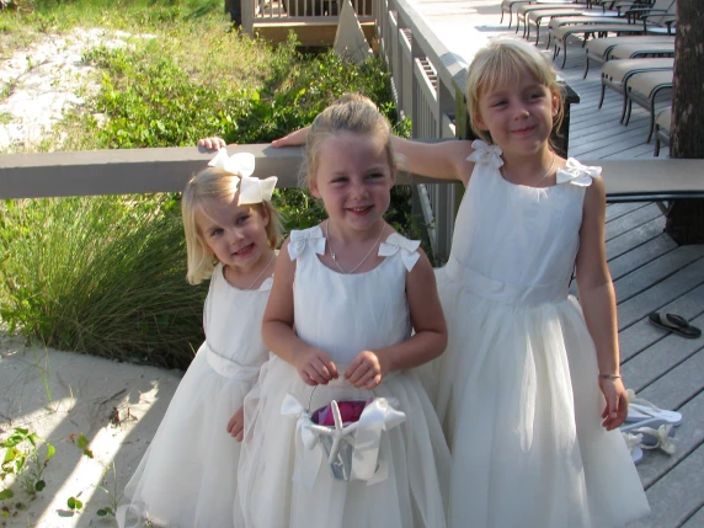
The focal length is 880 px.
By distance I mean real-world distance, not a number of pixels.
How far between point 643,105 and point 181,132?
4053mm

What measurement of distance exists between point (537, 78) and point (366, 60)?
30.8ft

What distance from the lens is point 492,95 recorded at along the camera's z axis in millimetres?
2188

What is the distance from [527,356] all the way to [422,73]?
12.1 ft

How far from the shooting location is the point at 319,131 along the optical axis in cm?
208

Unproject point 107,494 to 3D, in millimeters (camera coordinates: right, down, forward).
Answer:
(-920, 867, 3298)

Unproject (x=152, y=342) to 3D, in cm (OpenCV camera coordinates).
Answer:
(-97, 38, 427)

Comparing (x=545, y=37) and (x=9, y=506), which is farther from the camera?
(x=545, y=37)

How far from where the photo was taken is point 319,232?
2163 mm

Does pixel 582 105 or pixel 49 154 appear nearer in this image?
pixel 49 154

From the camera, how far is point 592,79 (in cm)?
1052

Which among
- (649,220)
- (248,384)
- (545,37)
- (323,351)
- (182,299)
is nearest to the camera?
(323,351)

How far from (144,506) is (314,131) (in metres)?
1.21

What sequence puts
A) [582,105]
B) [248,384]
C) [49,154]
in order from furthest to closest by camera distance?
[582,105] → [49,154] → [248,384]

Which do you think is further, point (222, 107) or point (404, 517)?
point (222, 107)

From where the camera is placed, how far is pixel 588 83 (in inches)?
403

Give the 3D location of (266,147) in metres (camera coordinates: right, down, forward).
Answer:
(-0.28, -0.39, 2.94)

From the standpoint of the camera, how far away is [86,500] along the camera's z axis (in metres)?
3.40

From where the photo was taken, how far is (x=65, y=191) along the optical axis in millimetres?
2946

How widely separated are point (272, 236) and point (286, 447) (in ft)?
2.27

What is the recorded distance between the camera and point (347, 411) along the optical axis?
78.3 inches

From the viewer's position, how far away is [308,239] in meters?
2.15

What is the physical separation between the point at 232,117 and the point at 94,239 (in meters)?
3.81
